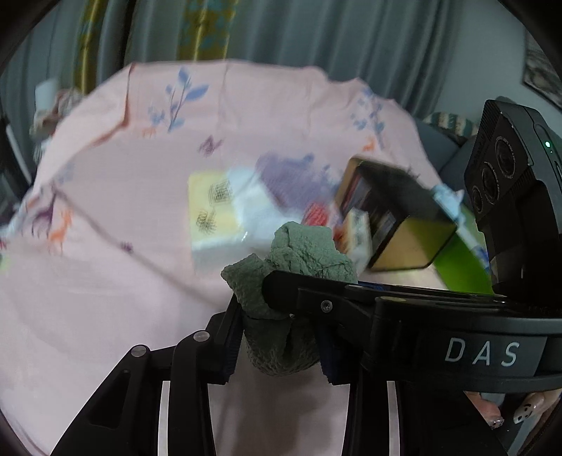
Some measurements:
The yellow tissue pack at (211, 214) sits 19.6 centimetres from the camera.
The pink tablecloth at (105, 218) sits 22.6 centimetres from the camera.
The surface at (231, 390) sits 13.5 centimetres from the camera.
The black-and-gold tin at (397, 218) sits 20.3 centimetres from the camera.
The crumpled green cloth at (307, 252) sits 12.3 centimetres from the camera.
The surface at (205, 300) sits 18.8 centimetres from the camera.
